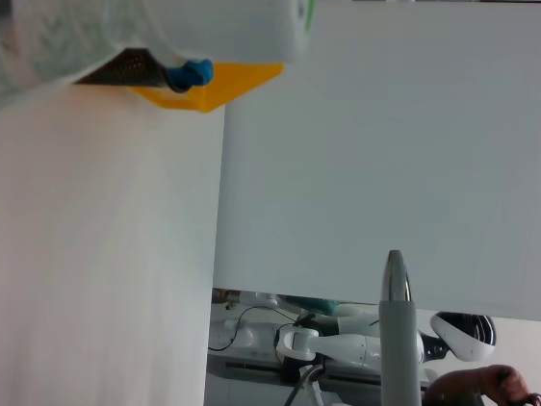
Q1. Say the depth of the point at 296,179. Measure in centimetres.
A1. 79.6

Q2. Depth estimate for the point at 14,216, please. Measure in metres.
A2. 0.323

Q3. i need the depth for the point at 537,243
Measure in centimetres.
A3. 74.2

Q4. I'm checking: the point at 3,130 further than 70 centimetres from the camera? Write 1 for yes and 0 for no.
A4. 0

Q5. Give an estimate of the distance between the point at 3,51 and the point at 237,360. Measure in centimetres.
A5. 204.0

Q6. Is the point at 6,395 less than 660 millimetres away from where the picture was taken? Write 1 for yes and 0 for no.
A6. 1

